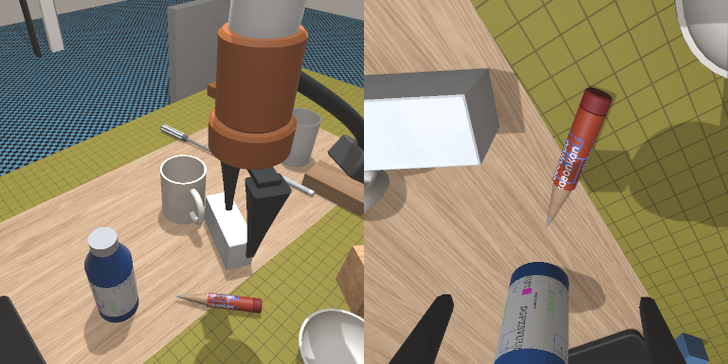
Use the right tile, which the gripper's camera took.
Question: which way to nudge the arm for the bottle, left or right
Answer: left

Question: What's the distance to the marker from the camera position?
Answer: 205 millimeters

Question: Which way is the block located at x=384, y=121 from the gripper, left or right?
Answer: left

